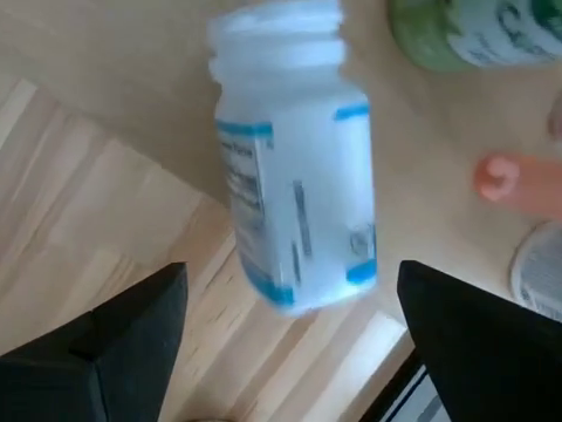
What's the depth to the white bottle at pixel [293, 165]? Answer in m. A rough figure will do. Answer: 0.09 metres.
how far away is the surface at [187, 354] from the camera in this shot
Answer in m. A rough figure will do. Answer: Depth: 0.32 metres.
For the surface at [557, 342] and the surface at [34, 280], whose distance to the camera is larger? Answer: I think the surface at [34, 280].
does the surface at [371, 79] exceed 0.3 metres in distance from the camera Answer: no
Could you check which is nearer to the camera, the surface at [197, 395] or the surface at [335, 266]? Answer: The surface at [335, 266] is nearer.
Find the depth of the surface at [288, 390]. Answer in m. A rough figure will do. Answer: The surface at [288, 390] sits about 0.37 metres away.
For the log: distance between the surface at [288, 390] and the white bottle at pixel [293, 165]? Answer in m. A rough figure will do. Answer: 0.33 metres or so.
